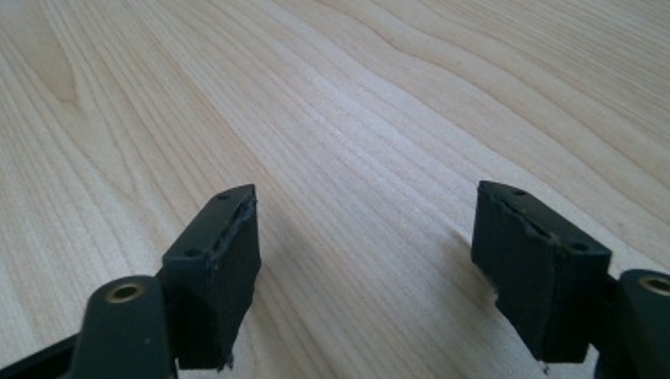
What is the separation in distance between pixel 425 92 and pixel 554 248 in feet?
0.277

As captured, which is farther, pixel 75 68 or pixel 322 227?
pixel 75 68

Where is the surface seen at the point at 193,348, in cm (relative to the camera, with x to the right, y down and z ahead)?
(-2.4, 2.7, 6.5)

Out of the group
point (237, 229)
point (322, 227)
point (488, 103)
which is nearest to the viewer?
point (237, 229)

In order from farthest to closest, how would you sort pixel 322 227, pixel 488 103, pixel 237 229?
pixel 488 103
pixel 322 227
pixel 237 229

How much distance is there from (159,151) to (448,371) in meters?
0.109

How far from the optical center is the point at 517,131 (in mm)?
128

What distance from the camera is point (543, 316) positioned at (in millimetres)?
69

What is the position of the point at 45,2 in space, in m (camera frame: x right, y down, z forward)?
(-0.130, -0.083, 0.169)

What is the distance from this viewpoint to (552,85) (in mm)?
137

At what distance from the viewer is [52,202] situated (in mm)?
120

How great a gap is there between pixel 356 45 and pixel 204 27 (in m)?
0.064

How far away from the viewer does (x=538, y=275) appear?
0.230 feet

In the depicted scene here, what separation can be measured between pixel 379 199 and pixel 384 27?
7.8cm

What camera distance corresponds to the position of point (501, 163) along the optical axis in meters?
0.123

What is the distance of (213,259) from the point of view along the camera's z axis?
63 millimetres

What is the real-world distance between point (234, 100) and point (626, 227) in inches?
5.19

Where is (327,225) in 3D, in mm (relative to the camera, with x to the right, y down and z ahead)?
(-2, 11, 114)

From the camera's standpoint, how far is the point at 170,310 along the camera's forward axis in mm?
63

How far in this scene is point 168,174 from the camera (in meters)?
0.124

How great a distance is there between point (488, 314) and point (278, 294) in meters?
0.056

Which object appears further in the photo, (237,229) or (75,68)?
(75,68)

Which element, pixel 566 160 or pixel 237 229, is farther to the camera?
pixel 566 160
